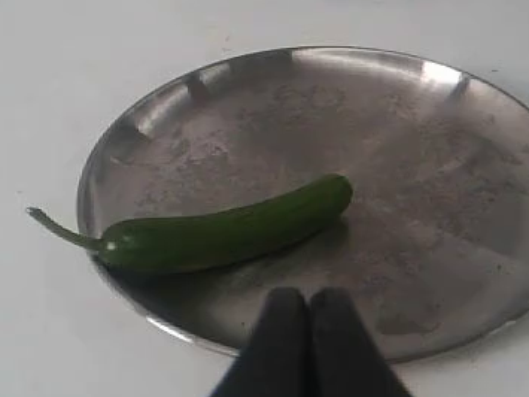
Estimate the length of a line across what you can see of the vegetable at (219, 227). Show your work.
Real size ≈ 12.6 cm
Edge pixels: (76, 244), (341, 214)
Size in the image = sqrt((341 - 76)^2 + (244 - 214)^2) = 267 px
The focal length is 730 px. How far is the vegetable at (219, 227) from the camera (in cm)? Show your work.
Depth = focal length * real size / size in the image = 730 * 12.6 / 267 = 34.4 cm
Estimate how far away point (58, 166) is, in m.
0.418
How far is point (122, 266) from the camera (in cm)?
32.9
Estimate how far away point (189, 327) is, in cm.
31.3
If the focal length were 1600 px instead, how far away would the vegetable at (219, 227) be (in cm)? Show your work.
Depth = focal length * real size / size in the image = 1600 * 12.6 / 267 = 75.5 cm
